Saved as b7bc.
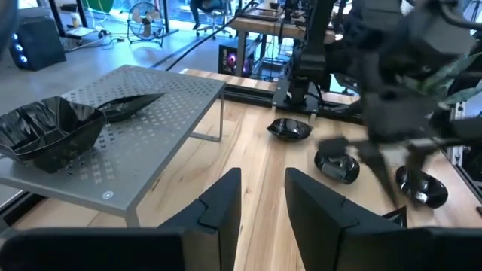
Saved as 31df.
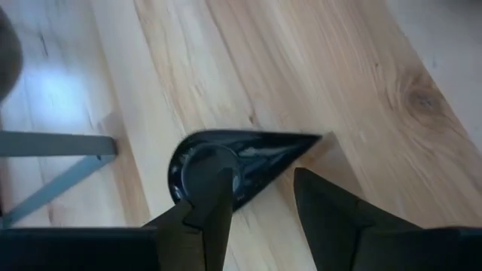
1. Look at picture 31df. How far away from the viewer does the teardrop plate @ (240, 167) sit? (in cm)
Estimated at 12.3 cm.
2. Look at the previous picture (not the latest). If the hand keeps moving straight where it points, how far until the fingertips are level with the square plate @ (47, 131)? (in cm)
15.2 cm.
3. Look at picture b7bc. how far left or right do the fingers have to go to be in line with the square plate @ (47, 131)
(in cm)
It's 22.3 cm to the left.
